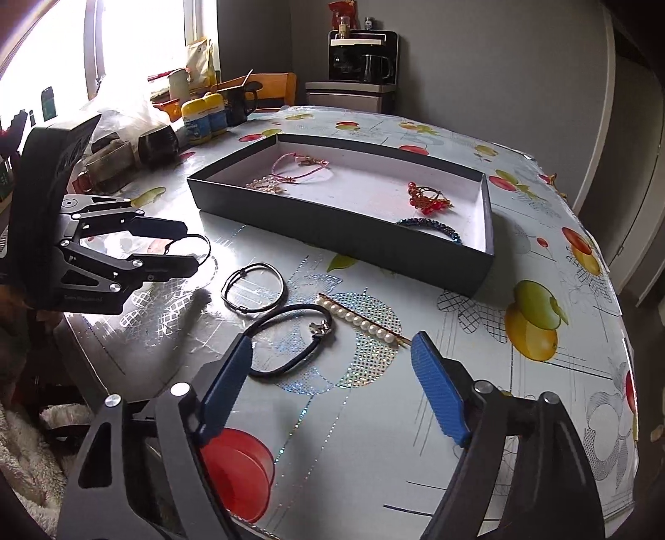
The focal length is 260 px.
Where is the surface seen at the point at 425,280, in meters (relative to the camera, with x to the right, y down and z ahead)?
(0.070, 0.006, 0.179)

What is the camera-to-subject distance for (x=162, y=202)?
28.4cm

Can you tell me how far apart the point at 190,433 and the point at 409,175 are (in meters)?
0.318

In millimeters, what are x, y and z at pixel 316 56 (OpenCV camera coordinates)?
(-76, -1331, 1155)

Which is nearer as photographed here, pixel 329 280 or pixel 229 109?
pixel 329 280

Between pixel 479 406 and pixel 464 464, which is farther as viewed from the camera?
pixel 479 406

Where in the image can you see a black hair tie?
(291, 341)

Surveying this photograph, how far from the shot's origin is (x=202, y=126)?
45.6cm

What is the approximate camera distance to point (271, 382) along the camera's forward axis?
129 mm

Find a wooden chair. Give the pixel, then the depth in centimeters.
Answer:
(270, 89), 74.5 centimeters

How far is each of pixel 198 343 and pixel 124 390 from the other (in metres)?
0.066

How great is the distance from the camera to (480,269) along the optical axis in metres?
0.148

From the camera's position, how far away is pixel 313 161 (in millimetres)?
335

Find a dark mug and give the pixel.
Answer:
[239,104]

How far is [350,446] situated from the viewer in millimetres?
104

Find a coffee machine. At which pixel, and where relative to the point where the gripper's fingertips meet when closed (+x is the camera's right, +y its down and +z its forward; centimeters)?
(360, 58), offset (16.6, -119.7, 88.9)

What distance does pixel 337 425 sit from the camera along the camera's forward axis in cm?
11.2

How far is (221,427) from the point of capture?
2.72 inches

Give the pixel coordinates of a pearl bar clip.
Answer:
[362,320]

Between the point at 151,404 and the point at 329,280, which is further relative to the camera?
the point at 329,280

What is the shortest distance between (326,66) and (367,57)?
0.337 meters

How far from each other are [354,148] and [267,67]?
136.6 centimetres
